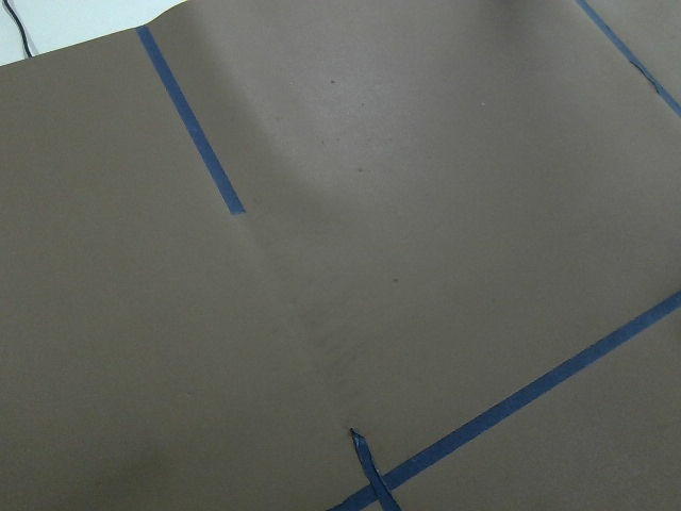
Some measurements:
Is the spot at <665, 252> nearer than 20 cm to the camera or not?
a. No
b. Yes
a. No

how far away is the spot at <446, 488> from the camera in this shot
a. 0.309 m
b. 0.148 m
a. 0.309 m

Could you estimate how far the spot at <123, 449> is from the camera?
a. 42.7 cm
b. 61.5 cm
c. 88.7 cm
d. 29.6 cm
d. 29.6 cm

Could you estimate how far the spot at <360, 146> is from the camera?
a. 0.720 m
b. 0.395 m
b. 0.395 m

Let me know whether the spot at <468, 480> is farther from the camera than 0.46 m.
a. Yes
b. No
b. No

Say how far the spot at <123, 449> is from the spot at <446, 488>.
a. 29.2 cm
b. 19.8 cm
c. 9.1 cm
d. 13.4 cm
b. 19.8 cm

